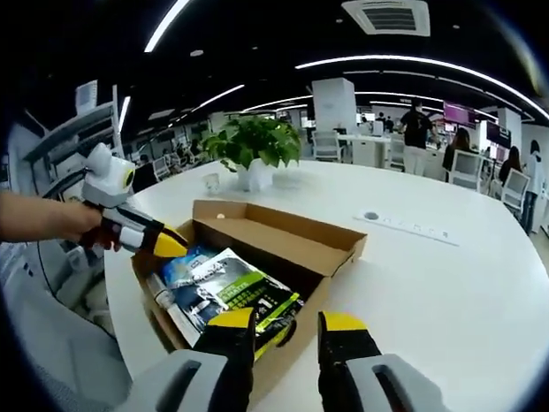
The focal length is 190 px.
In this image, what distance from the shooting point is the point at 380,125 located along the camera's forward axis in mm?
4321

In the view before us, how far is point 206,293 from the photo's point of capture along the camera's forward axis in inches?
7.67

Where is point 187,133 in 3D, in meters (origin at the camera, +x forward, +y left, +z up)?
(5.628, 2.983, 2.525)

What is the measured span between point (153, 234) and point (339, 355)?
0.788 feet

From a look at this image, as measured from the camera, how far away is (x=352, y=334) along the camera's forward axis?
6.7 cm

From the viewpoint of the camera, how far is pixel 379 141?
8.502 feet

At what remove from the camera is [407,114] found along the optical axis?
1.910m

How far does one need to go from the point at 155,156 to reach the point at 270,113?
4036 mm

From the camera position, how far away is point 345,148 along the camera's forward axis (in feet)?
10.299

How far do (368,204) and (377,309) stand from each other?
0.366 meters

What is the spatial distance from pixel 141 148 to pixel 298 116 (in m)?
5.216

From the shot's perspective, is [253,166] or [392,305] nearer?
[392,305]

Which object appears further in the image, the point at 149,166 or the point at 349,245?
the point at 149,166

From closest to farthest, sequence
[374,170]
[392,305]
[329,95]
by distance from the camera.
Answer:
1. [392,305]
2. [374,170]
3. [329,95]

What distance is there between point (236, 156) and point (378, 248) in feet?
1.745

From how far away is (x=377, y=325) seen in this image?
18.0 centimetres

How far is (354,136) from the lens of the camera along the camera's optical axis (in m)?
3.024

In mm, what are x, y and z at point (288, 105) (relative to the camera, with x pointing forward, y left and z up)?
(5490, -418, 3298)

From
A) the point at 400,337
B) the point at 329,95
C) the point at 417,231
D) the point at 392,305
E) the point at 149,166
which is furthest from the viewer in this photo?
the point at 329,95

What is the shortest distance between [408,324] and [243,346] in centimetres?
24.1

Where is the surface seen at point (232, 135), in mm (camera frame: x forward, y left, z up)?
(557, 133, 225)

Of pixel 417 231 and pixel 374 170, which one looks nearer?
pixel 417 231

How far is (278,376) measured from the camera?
0.142 meters
